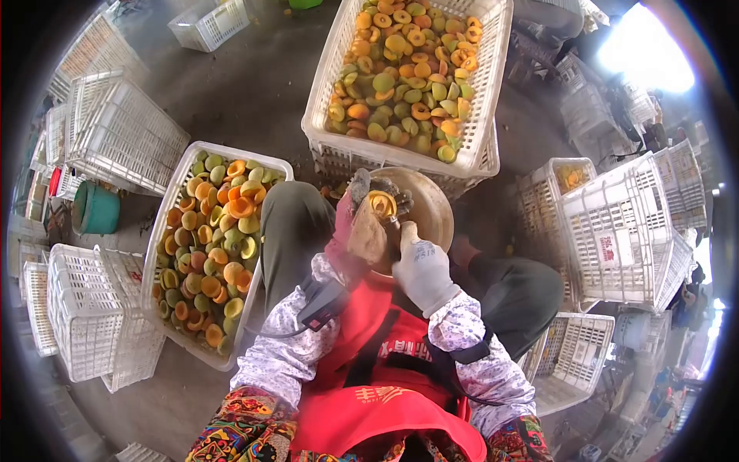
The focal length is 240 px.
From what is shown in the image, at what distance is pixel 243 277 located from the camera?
46.3 centimetres

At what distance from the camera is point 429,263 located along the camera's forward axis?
0.986 feet

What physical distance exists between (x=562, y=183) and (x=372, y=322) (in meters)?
0.755

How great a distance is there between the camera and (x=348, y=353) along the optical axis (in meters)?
0.350

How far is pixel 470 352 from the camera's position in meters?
0.259

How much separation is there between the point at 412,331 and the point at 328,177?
56.1 cm

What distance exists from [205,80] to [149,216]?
2.190 ft

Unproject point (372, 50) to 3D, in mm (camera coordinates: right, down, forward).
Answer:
(12, -473, 438)

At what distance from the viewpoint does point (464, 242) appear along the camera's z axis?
734mm

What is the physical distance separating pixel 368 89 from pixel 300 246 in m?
0.429

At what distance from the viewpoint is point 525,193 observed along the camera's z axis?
26.93 inches

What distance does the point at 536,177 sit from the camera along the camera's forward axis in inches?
24.45

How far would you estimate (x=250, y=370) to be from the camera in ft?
0.780

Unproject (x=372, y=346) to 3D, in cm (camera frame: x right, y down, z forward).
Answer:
(0.7, 16.7, 35.8)

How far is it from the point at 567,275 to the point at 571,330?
0.455m

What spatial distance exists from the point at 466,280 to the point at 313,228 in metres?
0.450

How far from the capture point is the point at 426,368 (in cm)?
35.2

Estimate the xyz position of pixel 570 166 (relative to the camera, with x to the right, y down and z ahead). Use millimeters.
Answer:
(724, -277, 583)
